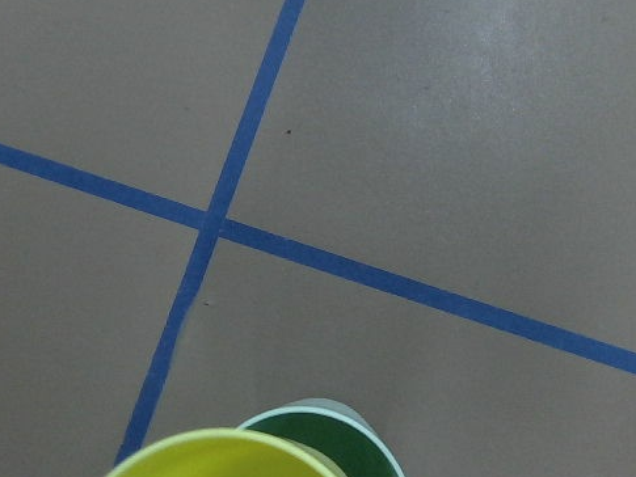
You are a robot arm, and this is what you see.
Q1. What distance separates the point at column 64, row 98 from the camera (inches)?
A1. About 12.4 inches.

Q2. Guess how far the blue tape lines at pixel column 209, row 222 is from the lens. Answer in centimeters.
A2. About 30.6 centimeters.

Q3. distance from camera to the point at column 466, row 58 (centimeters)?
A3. About 31.4 centimeters.

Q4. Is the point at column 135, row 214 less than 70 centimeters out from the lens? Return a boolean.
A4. True

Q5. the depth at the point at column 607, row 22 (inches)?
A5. About 12.4 inches.

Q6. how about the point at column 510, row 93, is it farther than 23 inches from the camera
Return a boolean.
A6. False

